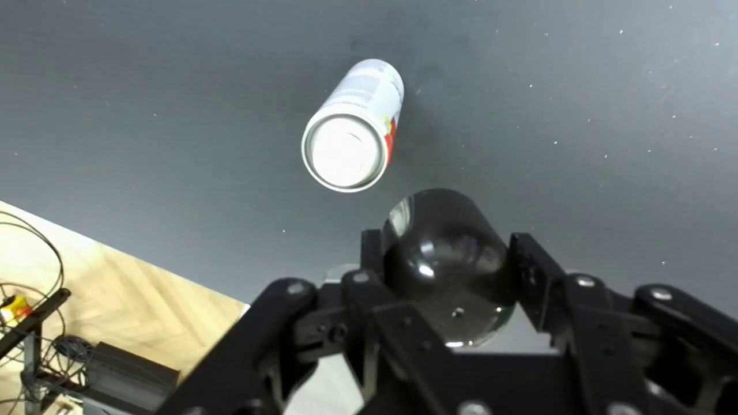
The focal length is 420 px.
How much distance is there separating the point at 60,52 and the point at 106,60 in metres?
0.044

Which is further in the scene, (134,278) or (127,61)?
(134,278)

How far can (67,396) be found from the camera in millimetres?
1776

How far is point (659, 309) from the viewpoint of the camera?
0.111 meters

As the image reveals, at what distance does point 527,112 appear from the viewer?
0.362m

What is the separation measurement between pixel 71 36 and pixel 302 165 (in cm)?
23.3

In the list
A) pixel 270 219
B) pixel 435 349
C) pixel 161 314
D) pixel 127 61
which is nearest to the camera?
pixel 435 349

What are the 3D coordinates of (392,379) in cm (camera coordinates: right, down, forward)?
(0.5, 3.5, 8.8)

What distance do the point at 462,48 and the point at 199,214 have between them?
0.319 metres

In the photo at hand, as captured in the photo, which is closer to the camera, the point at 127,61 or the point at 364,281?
the point at 364,281

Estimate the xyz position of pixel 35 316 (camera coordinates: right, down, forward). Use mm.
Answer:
(-1262, 403, 1593)

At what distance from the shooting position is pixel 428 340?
9.0cm

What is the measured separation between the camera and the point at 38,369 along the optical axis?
1.745 m

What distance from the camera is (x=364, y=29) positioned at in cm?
34.6

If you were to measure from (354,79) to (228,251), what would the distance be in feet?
0.916

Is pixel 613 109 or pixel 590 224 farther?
pixel 590 224

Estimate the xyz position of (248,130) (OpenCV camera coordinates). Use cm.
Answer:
(-11.8, -7.6, 40.5)

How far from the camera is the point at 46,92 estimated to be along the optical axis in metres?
0.412

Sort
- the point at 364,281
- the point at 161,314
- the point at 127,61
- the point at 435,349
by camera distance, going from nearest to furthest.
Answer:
the point at 435,349
the point at 364,281
the point at 127,61
the point at 161,314

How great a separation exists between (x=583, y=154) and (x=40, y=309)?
193.9cm

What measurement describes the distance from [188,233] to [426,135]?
29.1cm

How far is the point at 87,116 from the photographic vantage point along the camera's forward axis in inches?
16.53

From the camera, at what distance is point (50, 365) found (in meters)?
1.800
